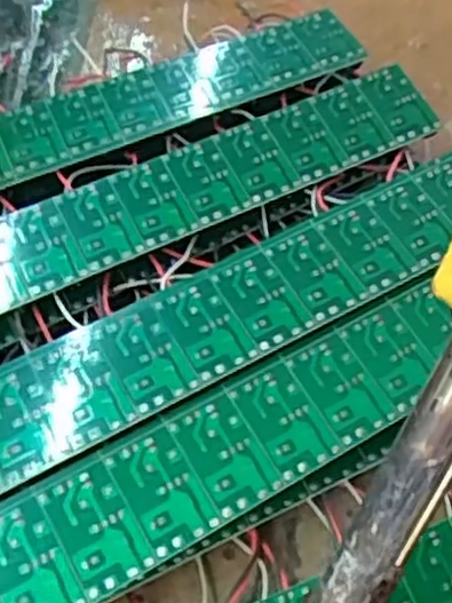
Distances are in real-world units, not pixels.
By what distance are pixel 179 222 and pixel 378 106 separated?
92 millimetres

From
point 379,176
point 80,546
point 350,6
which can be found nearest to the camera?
point 80,546

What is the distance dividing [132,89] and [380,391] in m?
0.157

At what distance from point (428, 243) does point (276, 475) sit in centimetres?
9.5

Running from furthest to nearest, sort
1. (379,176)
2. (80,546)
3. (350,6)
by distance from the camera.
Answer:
(350,6) > (379,176) > (80,546)

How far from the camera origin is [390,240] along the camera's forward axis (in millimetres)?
273

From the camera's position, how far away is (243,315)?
26.1cm

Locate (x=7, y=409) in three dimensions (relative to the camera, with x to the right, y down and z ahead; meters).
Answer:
(-0.063, 0.032, 0.249)

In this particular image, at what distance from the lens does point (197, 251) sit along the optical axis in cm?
29.9

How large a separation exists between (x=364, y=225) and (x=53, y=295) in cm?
10.8

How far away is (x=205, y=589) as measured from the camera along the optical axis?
247 millimetres

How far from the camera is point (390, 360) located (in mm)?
254

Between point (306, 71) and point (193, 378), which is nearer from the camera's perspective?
point (193, 378)

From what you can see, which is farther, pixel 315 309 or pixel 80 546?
pixel 315 309

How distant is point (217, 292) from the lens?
0.874 feet

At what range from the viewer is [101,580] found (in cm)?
22.5

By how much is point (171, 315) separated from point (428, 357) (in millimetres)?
83

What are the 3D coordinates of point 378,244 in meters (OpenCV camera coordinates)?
(0.052, -0.019, 0.272)

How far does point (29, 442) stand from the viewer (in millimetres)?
243

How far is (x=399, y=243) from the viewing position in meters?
0.272

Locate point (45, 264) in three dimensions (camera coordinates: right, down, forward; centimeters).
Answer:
(-6.0, -1.2, 28.5)

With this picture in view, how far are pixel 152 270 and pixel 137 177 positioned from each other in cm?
3.4

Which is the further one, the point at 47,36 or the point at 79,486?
the point at 47,36
